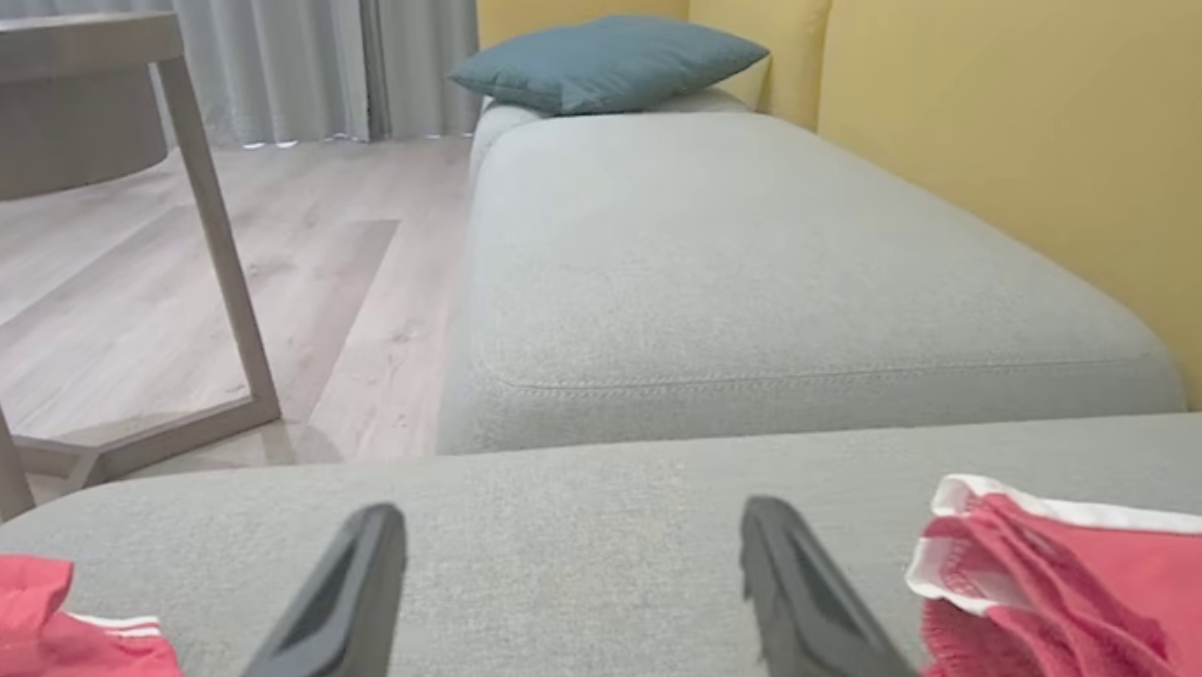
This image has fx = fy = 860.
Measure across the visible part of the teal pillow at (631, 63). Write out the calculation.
Physical size ≈ 65.6 cm
Opposite edges: (451, 74), (767, 55)
Size in pixels = √((767 - 451)² + (74 - 55)²) = 317 px
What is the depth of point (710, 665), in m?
0.287
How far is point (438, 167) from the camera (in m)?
3.030
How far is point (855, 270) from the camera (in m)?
0.703
